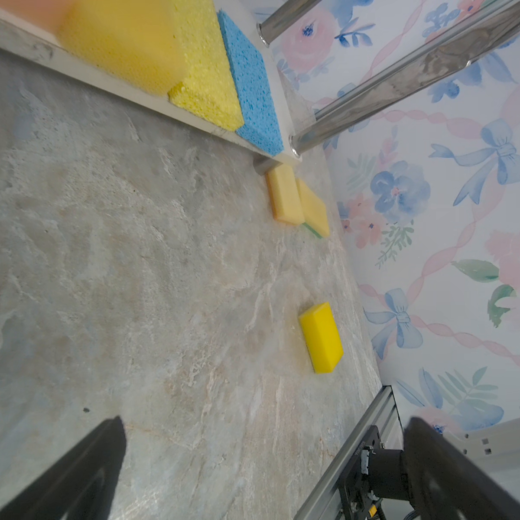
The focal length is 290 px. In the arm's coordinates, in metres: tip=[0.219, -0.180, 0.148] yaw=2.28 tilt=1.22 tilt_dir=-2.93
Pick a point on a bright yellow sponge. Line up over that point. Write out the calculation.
Bright yellow sponge: pixel (321, 337)
Where the gripper would land: (64, 439)
Gap right in the picture ≈ 0.303 m
Gap up in the picture ≈ 0.121 m
Picture right, in the arm's axes = (cos(yaw), sin(yaw)) = (cos(2.28), sin(2.28)) = (-0.651, 0.759)
Picture up, in the arm's axes = (-sin(yaw), cos(yaw)) = (-0.759, -0.651)
Move = gap right * picture right + gap up * picture up = 0.303 * (-0.651, 0.759) + 0.121 * (-0.759, -0.651) = (-0.289, 0.151) m
Goal = tip + move = (0.219, -0.180) + (-0.289, 0.151) = (-0.070, -0.029) m
Distance to move = sqrt((-0.289)^2 + 0.151^2) = 0.326 m
Lined up already (within 0.02 m)? 0.326 >= 0.02, so no
